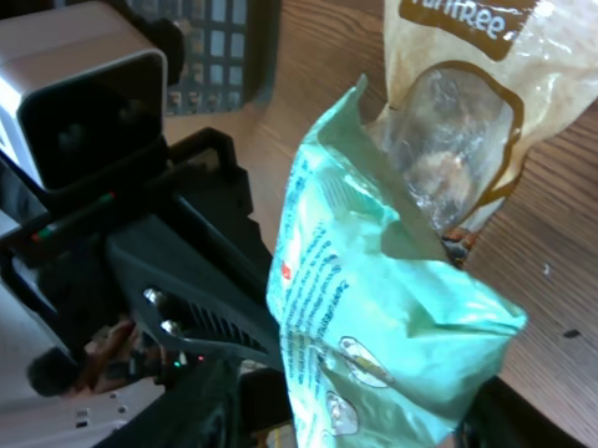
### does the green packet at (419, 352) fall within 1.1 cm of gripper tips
No

